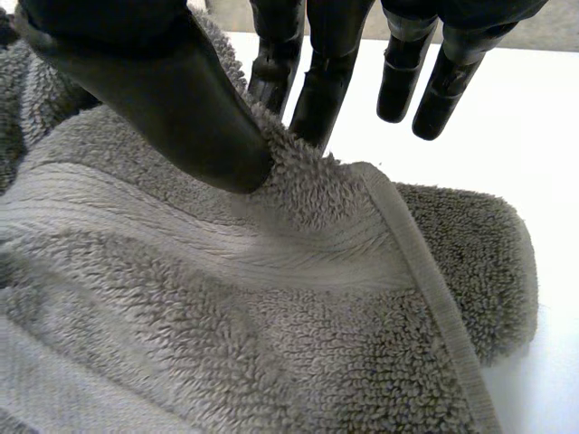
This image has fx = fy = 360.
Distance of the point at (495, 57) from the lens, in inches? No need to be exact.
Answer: 20 in
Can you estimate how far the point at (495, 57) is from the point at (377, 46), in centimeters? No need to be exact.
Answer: 19 cm
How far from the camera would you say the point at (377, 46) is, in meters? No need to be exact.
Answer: 0.61 m
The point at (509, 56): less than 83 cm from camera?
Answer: Yes
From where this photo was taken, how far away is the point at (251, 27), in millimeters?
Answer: 855 mm
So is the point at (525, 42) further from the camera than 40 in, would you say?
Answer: No
